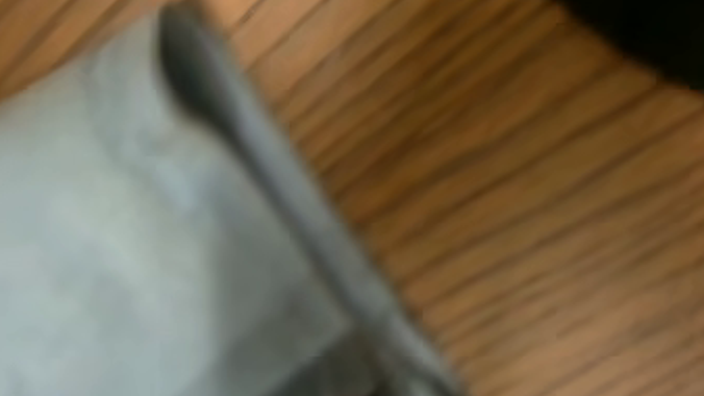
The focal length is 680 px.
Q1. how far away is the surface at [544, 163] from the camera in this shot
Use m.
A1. 0.162

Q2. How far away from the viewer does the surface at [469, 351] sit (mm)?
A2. 177

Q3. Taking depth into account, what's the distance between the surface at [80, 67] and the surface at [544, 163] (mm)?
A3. 112

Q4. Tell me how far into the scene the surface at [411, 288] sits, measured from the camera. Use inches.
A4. 6.8

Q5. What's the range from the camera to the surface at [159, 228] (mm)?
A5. 162

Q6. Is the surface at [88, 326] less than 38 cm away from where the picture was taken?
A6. Yep.

